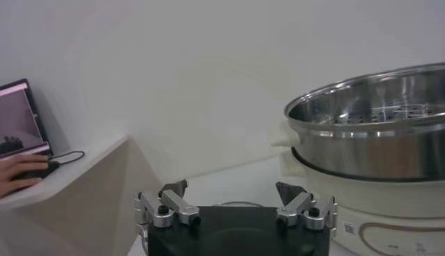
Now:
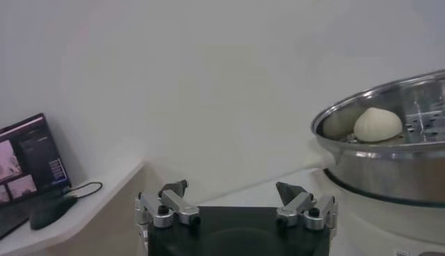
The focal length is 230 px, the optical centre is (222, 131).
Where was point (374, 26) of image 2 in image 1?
[358, 23]
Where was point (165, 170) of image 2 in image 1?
[148, 146]
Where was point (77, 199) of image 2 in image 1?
[59, 165]
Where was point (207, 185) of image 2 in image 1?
[188, 163]
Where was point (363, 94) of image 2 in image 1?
[336, 86]
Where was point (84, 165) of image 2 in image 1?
[67, 134]
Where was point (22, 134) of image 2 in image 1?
[3, 98]
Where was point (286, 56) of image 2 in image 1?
[273, 44]
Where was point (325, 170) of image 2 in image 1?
[293, 150]
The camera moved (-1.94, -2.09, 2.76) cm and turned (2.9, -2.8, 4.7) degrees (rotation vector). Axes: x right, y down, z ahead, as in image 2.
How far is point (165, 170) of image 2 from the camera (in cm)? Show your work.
In image 1: (148, 146)
Lens distortion: small
Corrected for the turn = (148, 146) rotated by (-2.9, 2.8, -4.7) degrees = (162, 163)
Shift in y = 163 - 170 = -7 px, too small to triangulate
Estimated depth ≈ 76.2 cm
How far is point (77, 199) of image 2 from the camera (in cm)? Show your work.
In image 1: (59, 165)
Lens distortion: small
Corrected for the turn = (59, 165) rotated by (-2.9, 2.8, -4.7) degrees = (77, 188)
Shift in y = 188 - 199 = -11 px
Pixels from centre = 188 - 131 = 57 px
Depth = (focal length * move down - pixels from centre * move ahead) / shift = (230 * (-2.09) - 57 * 2.76) / (-11) = (-480.7 - 157.32) / (-11) = -638.02 / (-11) = 58.0 cm
